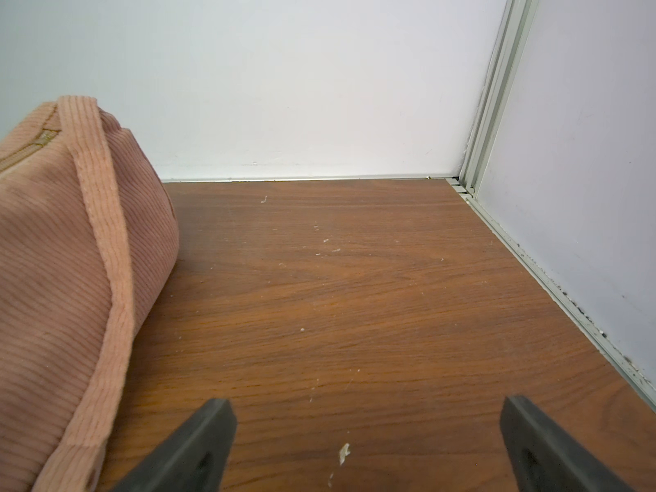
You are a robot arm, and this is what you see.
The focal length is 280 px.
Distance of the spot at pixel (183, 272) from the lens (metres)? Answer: 0.306 metres
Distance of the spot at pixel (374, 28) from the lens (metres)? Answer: 0.371 metres
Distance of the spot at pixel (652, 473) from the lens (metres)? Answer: 0.140 metres
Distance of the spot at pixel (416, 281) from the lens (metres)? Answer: 0.277 metres
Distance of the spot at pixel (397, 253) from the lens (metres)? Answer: 0.310 metres
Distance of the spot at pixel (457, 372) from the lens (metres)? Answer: 0.197 metres
